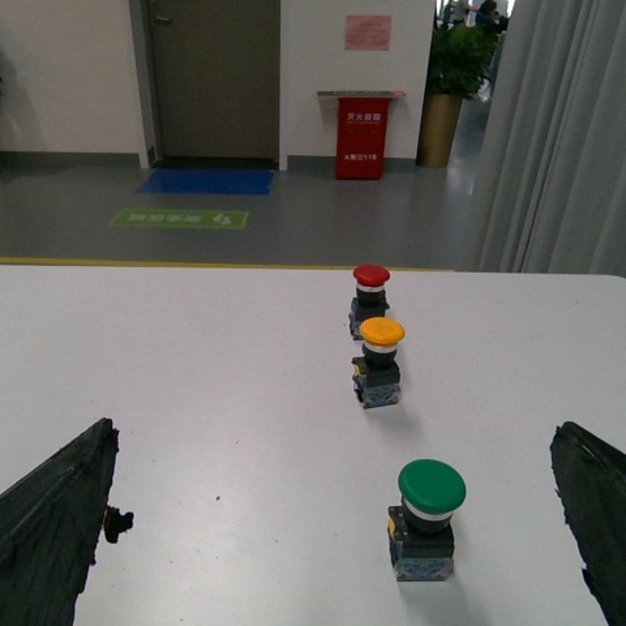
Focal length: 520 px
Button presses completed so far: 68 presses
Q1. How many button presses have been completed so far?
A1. So far, 68 presses have been completed.

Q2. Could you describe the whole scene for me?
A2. Three push buttons with red, orange and green caps stand on a white table, with dark gripper fingers at the left and right edges of the view. Behind the table is a grey floor with a blue mat in front of a closed door, and a red box with white writing against the wall. A grey curtain hangs on the right, near a tall planter with a leafy plant.

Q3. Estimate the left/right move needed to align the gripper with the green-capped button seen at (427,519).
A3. 7.2 cm to the right to line up with the green-capped button seen at (427,519).

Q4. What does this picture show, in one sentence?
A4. It shows a white table with three colourful push buttons on it, seen from between two dark gripper fingers, with a door and a red box in the background.

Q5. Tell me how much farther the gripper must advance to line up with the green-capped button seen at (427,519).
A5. 11.8 cm more.

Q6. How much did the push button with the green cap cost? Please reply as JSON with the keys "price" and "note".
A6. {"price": null, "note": "The photo doesn't show what the button cost, so I can't tell."}

